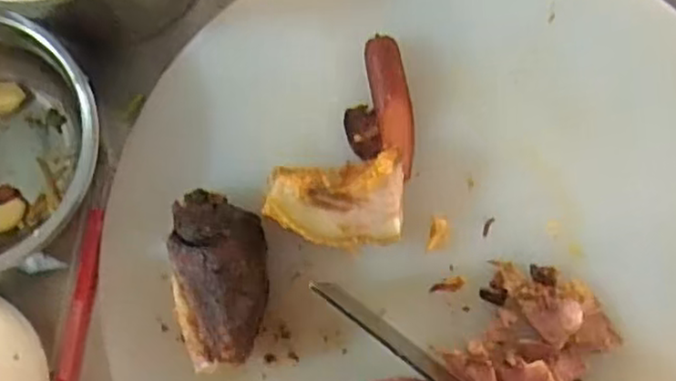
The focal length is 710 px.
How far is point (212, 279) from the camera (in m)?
0.367
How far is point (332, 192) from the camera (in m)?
0.372
